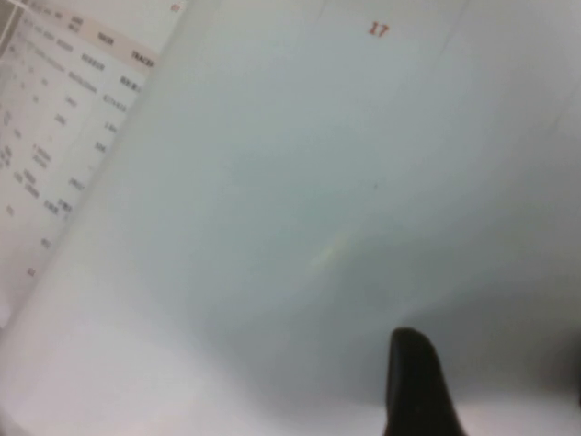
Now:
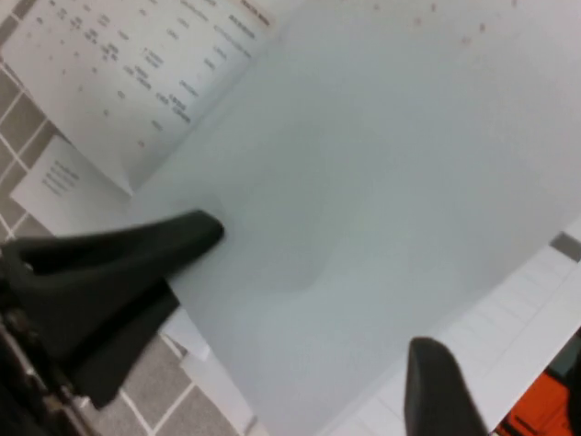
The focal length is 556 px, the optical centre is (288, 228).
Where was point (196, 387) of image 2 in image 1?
out of view
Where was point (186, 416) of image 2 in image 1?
out of view
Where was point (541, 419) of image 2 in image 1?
out of view
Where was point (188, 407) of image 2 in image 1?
out of view
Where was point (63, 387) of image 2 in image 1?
out of view
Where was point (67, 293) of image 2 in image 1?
out of view
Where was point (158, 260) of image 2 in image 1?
out of view
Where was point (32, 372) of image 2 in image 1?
out of view
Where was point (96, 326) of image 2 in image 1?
out of view
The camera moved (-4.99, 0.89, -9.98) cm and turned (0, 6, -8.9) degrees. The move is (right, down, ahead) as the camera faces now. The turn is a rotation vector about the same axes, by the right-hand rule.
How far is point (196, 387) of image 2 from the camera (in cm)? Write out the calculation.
Same point in image 1: out of view, so can't triangulate
Depth by eye ≈ 29.9 cm
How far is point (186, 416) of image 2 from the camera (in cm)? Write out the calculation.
Same point in image 1: out of view, so can't triangulate
Depth by eye ≈ 29.7 cm
